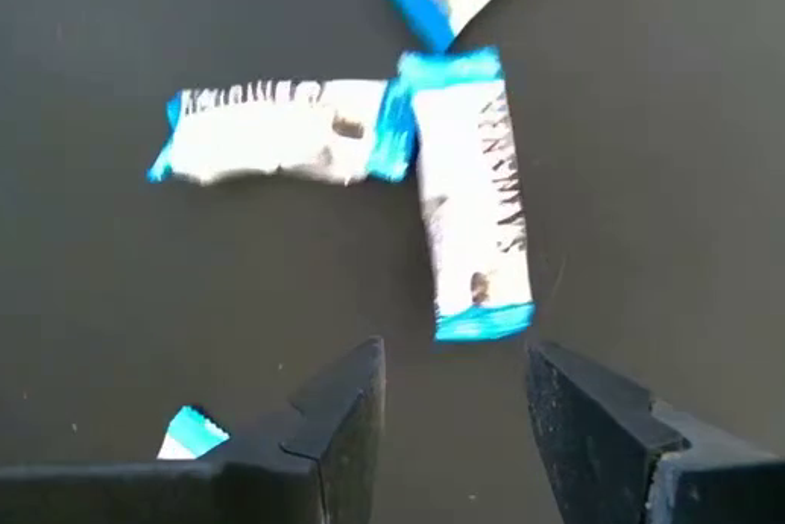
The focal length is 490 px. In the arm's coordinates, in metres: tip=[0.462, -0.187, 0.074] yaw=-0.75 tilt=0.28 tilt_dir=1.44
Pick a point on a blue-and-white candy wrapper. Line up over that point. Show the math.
Blue-and-white candy wrapper: pixel (474, 219)
Where the gripper would land: (474, 308)
Gap right in the image ≈ -0.001 m
Gap up in the image ≈ 0.029 m
Image right, in the arm's axes = (cos(yaw), sin(yaw)) = (cos(-0.75), sin(-0.75)) = (0.732, -0.682)
Image up, in the arm's axes = (-sin(yaw), cos(yaw)) = (0.682, 0.732)
Move = gap right * image right + gap up * image up = -0.001 * (0.732, -0.682) + 0.029 * (0.682, 0.732) = (0.019, 0.022) m
Target = tip + move = (0.462, -0.187) + (0.019, 0.022) = (0.481, -0.165) m
Length of the move = sqrt(0.019^2 + 0.022^2) = 0.029 m
Lined up before moving (within 0.02 m)? 0.029 >= 0.02, so no
